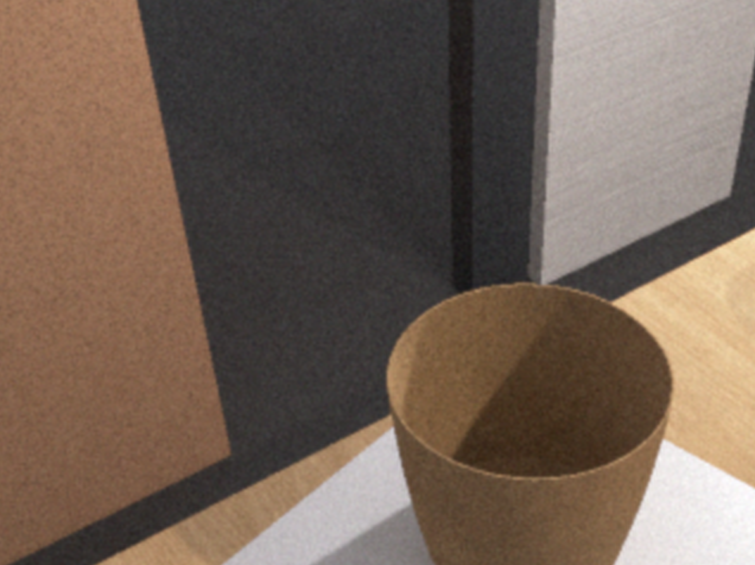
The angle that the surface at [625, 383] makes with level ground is 84 degrees.
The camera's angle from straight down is 52 degrees.
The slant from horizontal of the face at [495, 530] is 84 degrees.
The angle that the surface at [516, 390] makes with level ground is 82 degrees.
